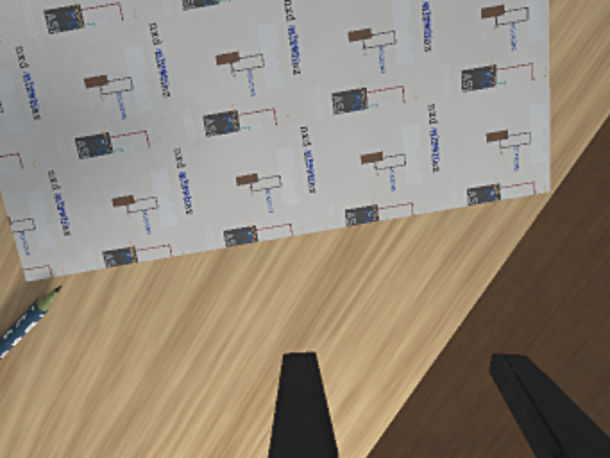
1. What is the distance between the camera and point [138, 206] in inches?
16.6 inches
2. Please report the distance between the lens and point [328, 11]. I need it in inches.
15.4 inches
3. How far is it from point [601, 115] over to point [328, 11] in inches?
6.4 inches
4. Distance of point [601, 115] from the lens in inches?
17.4 inches
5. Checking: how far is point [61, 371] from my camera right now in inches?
18.2 inches
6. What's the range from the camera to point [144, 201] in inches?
16.6 inches
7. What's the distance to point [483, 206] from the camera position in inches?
18.0 inches
